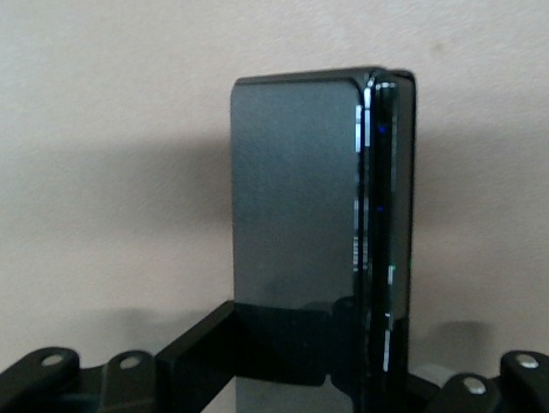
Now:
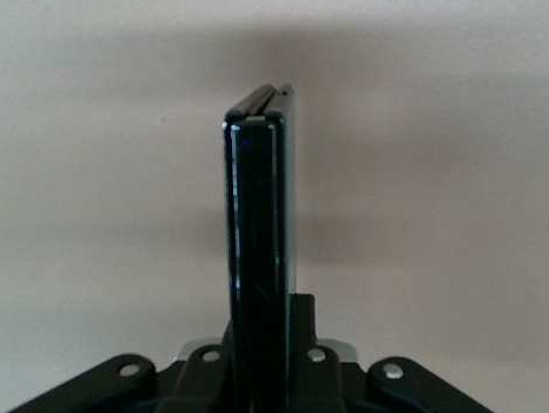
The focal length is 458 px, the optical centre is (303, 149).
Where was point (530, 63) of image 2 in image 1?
out of view
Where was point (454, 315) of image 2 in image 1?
out of view
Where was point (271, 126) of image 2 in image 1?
moved
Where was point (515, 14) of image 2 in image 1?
out of view
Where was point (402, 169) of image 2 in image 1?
out of view
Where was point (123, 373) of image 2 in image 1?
on the gripper
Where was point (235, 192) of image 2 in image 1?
on the gripper
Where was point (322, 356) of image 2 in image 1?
on the gripper
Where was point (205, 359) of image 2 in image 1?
on the gripper
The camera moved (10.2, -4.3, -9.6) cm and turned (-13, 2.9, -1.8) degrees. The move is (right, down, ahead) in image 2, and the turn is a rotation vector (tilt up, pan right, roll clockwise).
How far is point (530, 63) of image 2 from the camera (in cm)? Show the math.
Same point in image 1: out of view, so can't triangulate
Depth ≈ 20.1 cm
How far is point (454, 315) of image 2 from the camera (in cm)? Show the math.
Same point in image 1: out of view, so can't triangulate
Depth ≈ 24.9 cm
